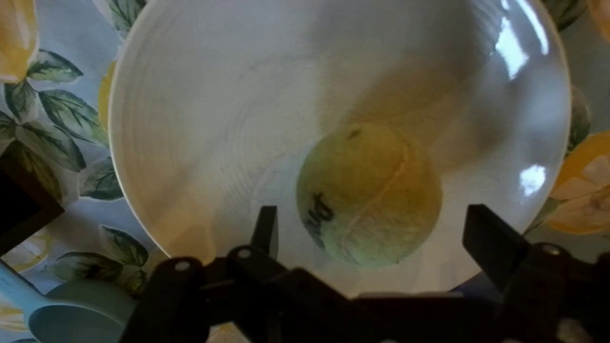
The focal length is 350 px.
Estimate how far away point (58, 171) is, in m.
0.21
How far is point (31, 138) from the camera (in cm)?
19.5
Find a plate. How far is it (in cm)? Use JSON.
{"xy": [153, 124], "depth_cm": 16.9}
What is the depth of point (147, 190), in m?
0.18
